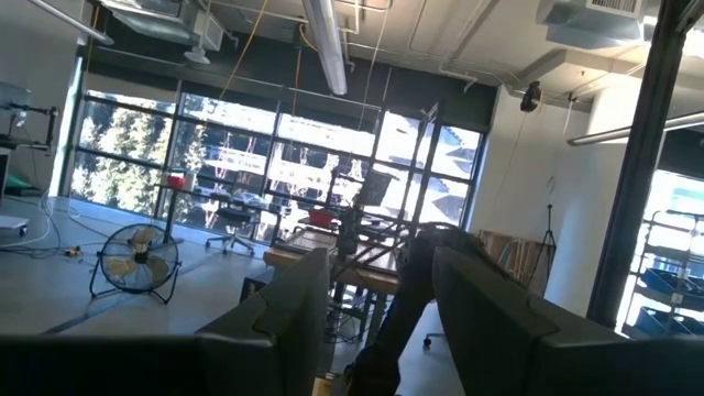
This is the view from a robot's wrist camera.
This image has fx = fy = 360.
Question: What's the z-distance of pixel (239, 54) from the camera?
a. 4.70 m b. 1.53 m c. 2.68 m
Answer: a.

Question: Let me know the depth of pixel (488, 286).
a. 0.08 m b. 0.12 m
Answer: a.

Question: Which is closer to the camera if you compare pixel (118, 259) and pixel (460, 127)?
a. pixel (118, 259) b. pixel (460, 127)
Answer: a.

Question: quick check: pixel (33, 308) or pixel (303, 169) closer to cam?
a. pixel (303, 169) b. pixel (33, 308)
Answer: b.

